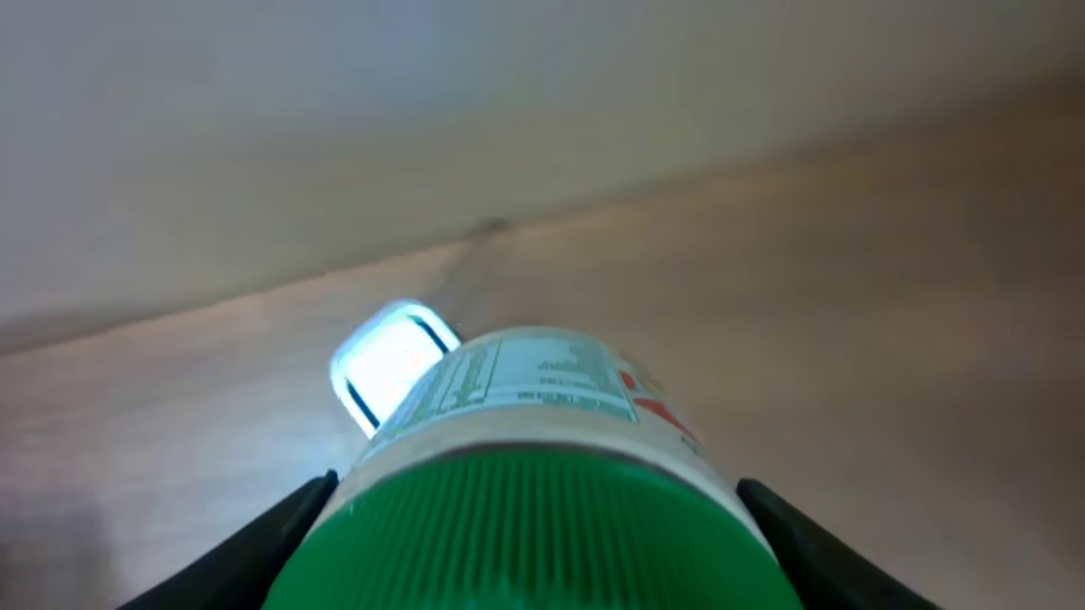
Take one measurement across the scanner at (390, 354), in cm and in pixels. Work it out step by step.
True span ≈ 8.8 cm
Endpoints: (343, 404), (432, 311)
Span in the image = √((432 - 343)² + (404 - 311)²) = 129 px
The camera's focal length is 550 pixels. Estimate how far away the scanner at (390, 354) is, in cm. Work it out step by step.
Depth = focal length · true span / span in the image = 550 · 8.8 / 129 = 37.5 cm
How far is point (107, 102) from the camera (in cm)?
34.5
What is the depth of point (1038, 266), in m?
0.35
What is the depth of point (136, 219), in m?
0.45
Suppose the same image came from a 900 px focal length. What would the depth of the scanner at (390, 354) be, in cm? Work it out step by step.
Depth = focal length · true span / span in the image = 900 · 8.8 / 129 = 61.4 cm
